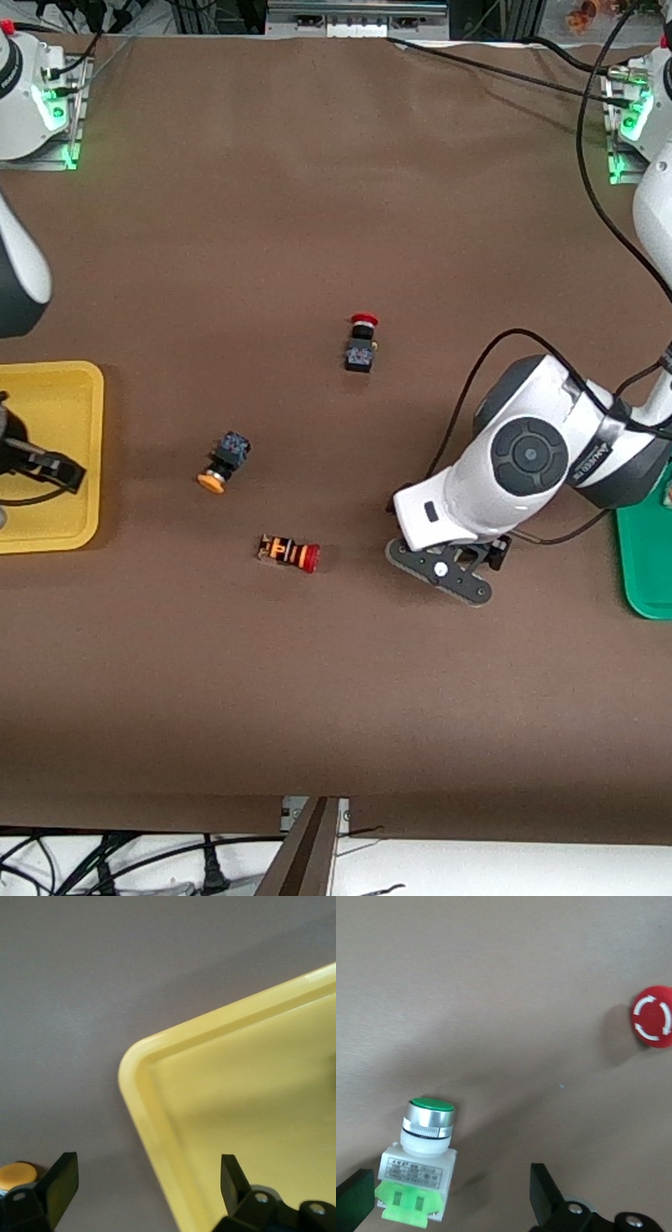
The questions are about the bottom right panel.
The depth of the green cap at (x=432, y=1104) is 15 cm.
Per the wrist feed, pointing the jaws at the green cap at (x=432, y=1104) needs a move up.
